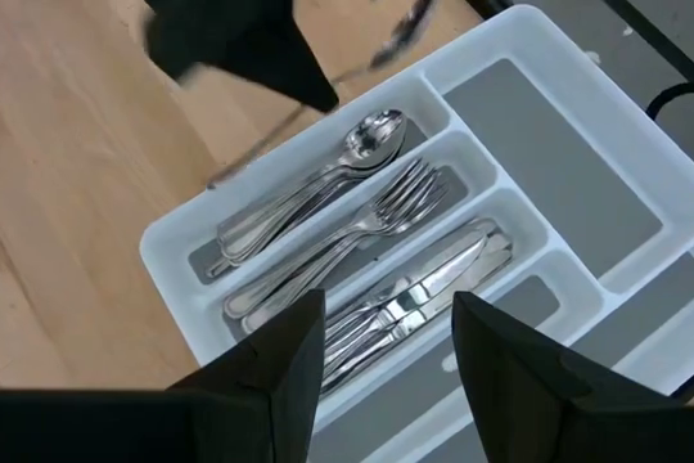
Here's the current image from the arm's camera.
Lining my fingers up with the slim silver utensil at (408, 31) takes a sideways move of four centimetres to the right.
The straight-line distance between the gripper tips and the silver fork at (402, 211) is twenty-three centimetres.
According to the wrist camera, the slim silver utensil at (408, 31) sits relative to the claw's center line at ten centimetres up.
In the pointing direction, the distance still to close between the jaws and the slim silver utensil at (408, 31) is thirty-six centimetres.
